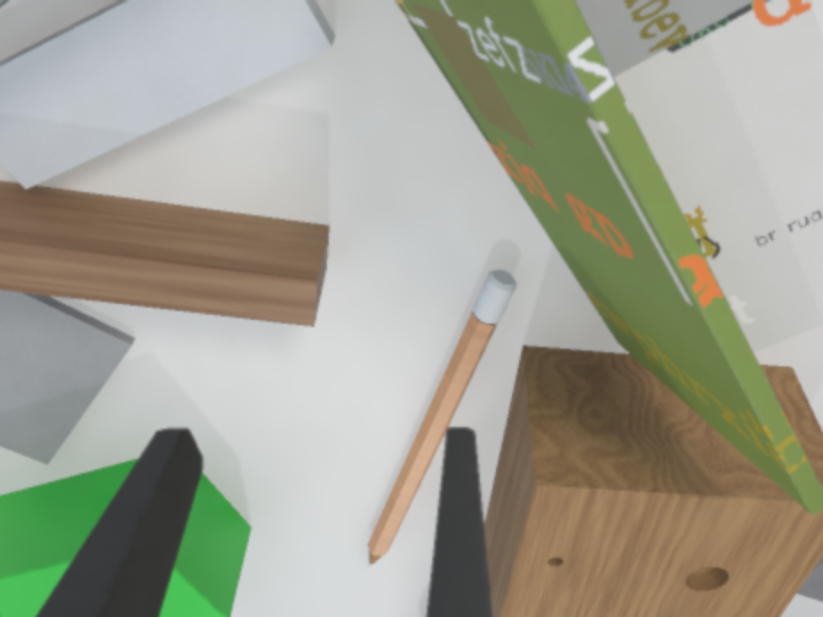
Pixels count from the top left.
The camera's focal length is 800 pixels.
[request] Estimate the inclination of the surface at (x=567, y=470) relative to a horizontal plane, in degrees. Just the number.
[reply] 90
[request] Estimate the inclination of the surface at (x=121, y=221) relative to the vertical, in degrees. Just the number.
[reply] 0
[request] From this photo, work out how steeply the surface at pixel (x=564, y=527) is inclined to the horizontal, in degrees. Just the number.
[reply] 0
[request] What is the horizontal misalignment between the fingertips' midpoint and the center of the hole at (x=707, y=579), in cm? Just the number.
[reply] 14.2
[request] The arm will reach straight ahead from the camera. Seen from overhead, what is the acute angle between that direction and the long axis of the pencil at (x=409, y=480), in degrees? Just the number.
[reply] 13
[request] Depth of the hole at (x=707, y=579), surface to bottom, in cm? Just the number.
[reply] 0.6
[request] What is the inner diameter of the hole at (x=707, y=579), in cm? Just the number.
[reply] 1.2
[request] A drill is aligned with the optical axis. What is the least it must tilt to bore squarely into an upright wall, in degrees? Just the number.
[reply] 51
